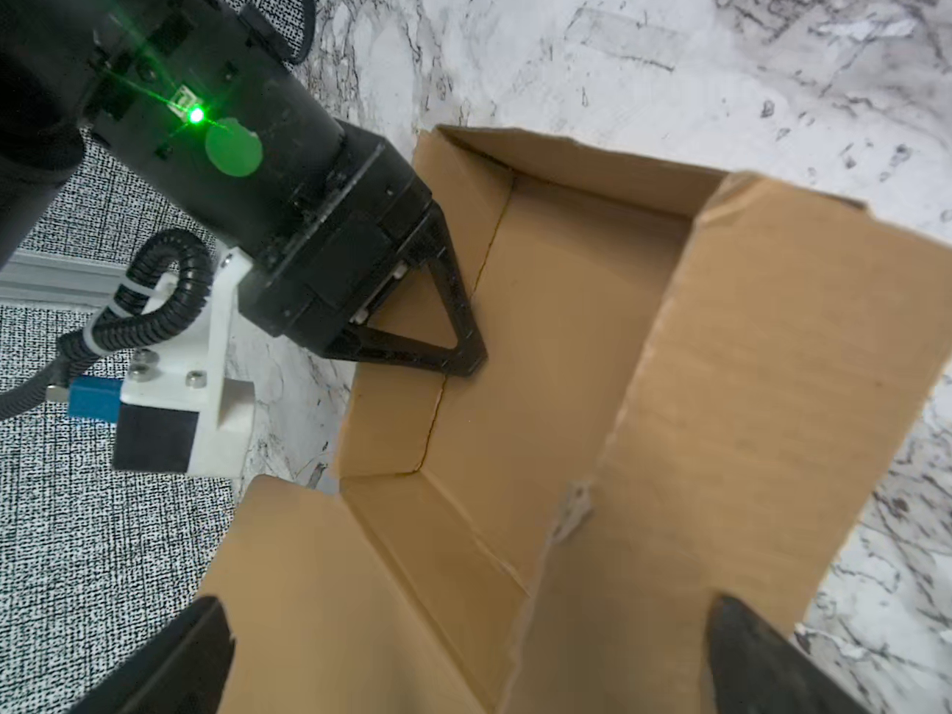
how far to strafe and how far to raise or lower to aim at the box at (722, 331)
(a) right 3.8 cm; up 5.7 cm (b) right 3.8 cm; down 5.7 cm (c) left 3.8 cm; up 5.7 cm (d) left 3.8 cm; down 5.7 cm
a
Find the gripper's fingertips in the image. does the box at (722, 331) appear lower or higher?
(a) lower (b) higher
b
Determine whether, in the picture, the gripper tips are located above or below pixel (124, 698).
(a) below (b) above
b
